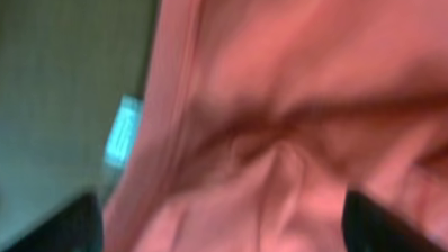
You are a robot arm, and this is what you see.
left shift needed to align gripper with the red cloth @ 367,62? no
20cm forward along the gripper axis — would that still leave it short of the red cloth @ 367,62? no
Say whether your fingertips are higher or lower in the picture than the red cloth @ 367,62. lower
